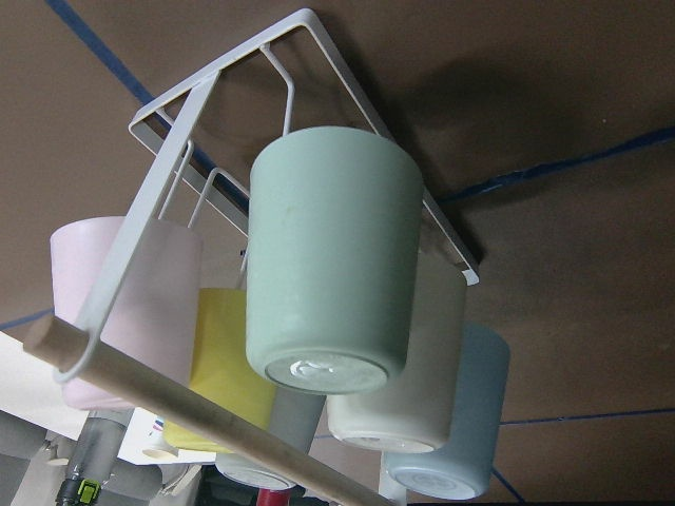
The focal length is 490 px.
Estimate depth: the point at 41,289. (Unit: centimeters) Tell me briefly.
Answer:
The point at 41,289 sits 47.4 centimeters from the camera.
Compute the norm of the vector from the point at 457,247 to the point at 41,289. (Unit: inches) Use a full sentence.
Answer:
The distance separating the point at 457,247 and the point at 41,289 is roughly 15.5 inches.
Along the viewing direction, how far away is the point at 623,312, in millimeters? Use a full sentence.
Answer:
The z-distance from the camera to the point at 623,312 is 400 millimeters.
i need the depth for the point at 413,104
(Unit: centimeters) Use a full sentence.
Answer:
The distance from the camera to the point at 413,104 is 27.0 centimeters.
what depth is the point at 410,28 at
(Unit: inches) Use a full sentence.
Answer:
Looking through the camera, the point at 410,28 is about 9.3 inches away.
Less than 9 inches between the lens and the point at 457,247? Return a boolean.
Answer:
False
